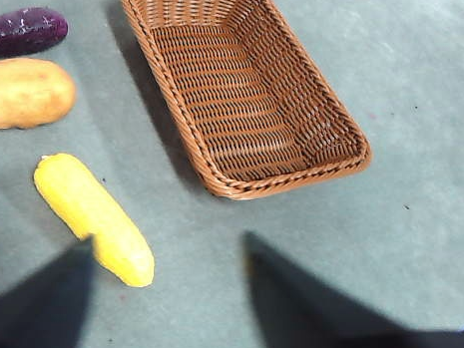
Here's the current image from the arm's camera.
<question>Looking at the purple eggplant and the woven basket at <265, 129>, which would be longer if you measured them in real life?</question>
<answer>the woven basket</answer>
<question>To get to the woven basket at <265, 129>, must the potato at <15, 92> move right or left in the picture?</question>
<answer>right</answer>
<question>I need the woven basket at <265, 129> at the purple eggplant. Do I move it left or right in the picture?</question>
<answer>left</answer>
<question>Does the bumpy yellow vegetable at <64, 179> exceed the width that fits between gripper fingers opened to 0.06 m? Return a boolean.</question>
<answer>false</answer>
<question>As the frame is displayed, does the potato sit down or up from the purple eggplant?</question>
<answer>down</answer>
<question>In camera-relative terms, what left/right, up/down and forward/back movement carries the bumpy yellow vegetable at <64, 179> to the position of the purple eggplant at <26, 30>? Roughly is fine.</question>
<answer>left: 0.06 m / up: 0.15 m / forward: 0.09 m</answer>
